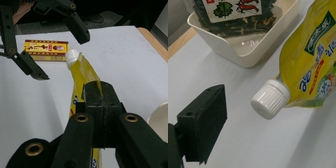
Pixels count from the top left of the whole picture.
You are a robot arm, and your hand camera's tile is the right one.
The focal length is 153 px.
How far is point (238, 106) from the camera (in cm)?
28.8
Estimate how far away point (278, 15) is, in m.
0.322
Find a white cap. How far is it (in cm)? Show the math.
Location: (270, 99)
Edges: (257, 113), (283, 84)
Size in the image = sqrt((283 - 257)^2 + (113 - 84)^2) = 39 px
Real size: about 2.6 cm
Depth = focal length * real size / size in the image = 153 * 2.6 / 39 = 10.2 cm
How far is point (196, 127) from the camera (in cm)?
6.4
